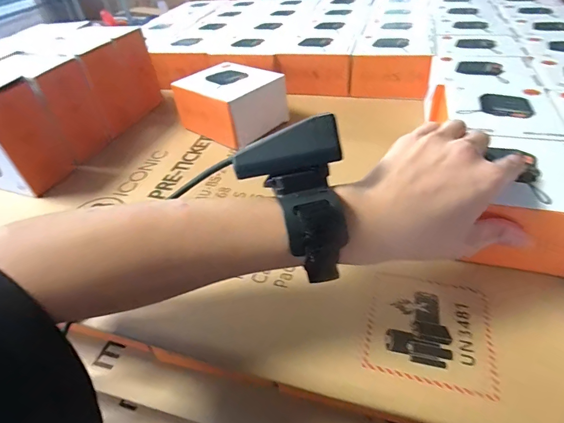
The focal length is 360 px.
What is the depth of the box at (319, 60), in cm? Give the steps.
Opposite edges: (275, 64), (350, 64)
Actual span ≈ 11.9 cm
Span in pixels = 350 - 275 = 75 px
Depth = focal length · actual span / span in pixels = 360 · 11.9 / 75 = 57.1 cm
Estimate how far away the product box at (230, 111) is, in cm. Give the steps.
Opposite edges: (175, 103), (287, 103)
Actual span ≈ 14.9 cm
Span in pixels = 287 - 175 = 112 px
Depth = focal length · actual span / span in pixels = 360 · 14.9 / 112 = 47.9 cm
